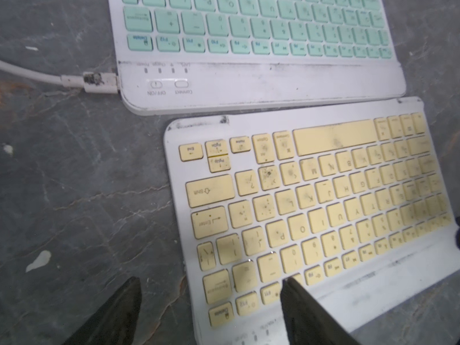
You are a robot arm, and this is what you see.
Say left or right: where is the gripper relative to the green keyboard at (301, 28) in the picture? Left
If you use the wireless keyboard at (207, 55) as a reference, is the green keyboard at (301, 28) on the left or the right in the photo? Right
What's the vertical direction in the image for the gripper to approach the green keyboard at (301, 28)? Up
